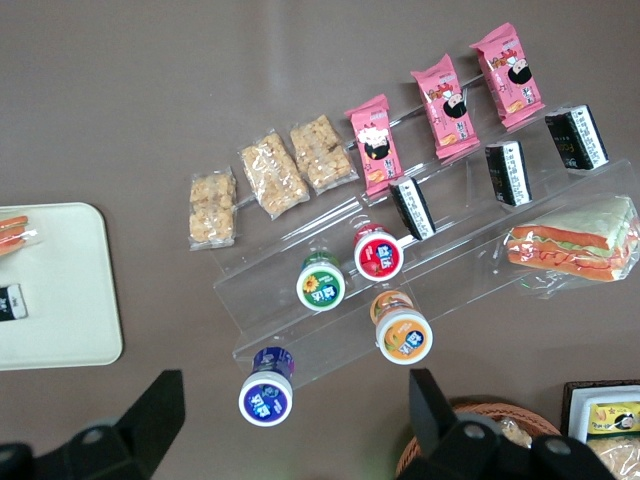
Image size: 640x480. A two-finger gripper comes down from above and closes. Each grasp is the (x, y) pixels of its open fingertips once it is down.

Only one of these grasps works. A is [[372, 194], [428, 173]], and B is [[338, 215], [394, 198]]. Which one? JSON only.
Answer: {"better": "A", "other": "finger_hits_object"}

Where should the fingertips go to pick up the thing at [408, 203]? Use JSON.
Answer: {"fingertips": [[391, 211], [423, 190]]}

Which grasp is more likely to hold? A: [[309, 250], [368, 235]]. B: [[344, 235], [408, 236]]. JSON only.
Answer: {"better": "B", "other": "finger_hits_object"}

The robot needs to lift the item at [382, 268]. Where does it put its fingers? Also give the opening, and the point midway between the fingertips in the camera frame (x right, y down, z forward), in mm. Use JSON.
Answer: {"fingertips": [[349, 269], [402, 235]], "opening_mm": 75, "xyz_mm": [62, 14, 463]}

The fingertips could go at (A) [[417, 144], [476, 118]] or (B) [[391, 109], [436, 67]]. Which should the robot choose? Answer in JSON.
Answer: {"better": "A", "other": "finger_hits_object"}

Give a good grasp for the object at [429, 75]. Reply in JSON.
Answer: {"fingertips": [[417, 131], [467, 103]]}

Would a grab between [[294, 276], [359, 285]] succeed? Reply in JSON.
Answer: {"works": false, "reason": "blocked"}

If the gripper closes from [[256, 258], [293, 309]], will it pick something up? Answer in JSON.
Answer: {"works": false, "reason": "misses"}

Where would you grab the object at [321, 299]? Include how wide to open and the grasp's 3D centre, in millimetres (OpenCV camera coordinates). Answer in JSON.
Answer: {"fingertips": [[296, 297], [343, 259]], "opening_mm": 75, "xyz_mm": [-6, 47, 470]}

